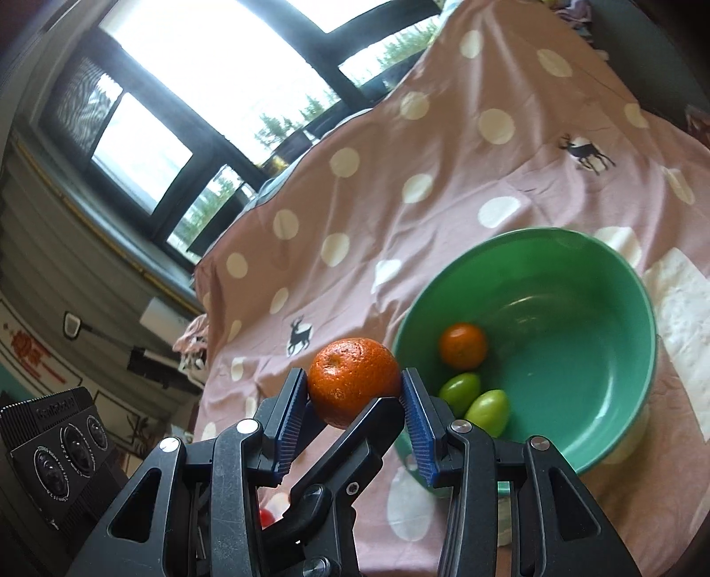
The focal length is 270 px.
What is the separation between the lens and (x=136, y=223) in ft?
3.56

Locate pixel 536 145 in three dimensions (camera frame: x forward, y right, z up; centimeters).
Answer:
(31.3, 29.4, 25.6)

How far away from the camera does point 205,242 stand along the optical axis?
1326 millimetres

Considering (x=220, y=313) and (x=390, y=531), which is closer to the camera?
(x=390, y=531)

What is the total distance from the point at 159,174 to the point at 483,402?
1.54 metres

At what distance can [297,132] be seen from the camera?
42.93 inches

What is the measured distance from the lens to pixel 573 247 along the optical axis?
0.16 m

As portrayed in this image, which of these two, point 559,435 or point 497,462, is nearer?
point 497,462

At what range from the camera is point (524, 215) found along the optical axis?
0.29 m

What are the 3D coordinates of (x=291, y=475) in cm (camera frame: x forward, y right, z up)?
(30.0, -8.2, -22.2)

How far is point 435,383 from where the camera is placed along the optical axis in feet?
0.77

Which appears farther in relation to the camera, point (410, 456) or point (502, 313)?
point (502, 313)

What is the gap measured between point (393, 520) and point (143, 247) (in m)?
1.54

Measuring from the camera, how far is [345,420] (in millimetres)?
102

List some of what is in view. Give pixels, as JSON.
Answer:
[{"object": "green bowl", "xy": [621, 391]}]

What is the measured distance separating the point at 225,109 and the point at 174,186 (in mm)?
447

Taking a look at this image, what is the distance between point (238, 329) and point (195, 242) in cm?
93.2

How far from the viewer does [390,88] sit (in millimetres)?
951
